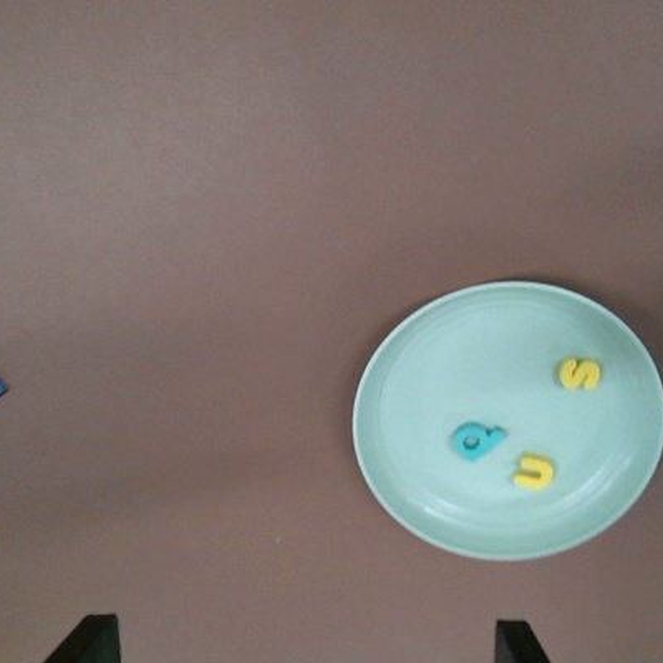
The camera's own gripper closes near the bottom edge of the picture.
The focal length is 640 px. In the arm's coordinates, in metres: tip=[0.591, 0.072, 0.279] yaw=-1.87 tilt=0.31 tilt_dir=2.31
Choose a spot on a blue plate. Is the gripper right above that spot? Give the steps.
Blue plate: at (478, 355)
Where the gripper would land: (399, 340)
Offset right in the image ≈ 0.050 m
Offset up in the image ≈ -0.013 m
Image right, in the arm's axes = (cos(yaw), sin(yaw)) = (cos(-1.87), sin(-1.87)) = (-0.295, -0.956)
Image up, in the arm's axes = (-sin(yaw), cos(yaw)) = (0.956, -0.295)
Move = offset right × image right + offset up × image up = 0.050 × (-0.295, -0.956) + (-0.013) × (0.956, -0.295) = (-0.027, -0.044) m
Target = tip + move = (0.591, 0.072) + (-0.027, -0.044) = (0.564, 0.028) m
Distance to move = √((-0.027)² + (-0.044)²) = 0.052 m
Lined up (within 0.02 m)? 0.052 ≥ 0.02, so no
